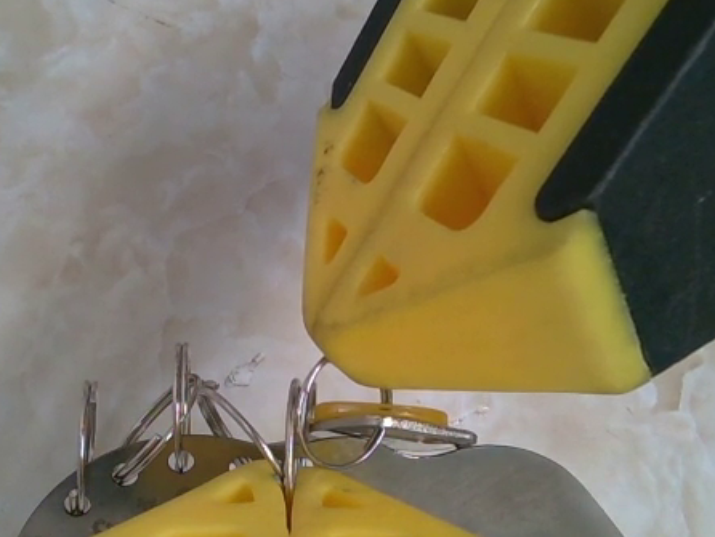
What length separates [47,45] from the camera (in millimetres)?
246

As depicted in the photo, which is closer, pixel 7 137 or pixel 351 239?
pixel 351 239

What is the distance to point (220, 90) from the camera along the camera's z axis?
0.260 m

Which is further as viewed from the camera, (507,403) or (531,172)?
(507,403)

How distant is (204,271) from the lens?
0.217m

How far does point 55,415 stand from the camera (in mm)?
179

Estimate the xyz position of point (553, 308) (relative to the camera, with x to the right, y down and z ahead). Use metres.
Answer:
(0.021, 0.004, 0.070)

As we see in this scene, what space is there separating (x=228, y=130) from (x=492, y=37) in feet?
0.622

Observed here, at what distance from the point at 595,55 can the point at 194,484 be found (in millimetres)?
84

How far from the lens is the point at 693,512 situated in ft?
0.747

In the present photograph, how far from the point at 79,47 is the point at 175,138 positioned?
0.200ft

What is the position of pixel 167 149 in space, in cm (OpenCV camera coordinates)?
(-7.3, -4.6, 23.8)

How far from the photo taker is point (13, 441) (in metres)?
0.172

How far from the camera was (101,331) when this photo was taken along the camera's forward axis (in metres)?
0.196

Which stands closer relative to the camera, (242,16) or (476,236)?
(476,236)

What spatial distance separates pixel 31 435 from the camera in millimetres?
174

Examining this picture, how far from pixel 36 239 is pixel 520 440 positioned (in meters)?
0.179
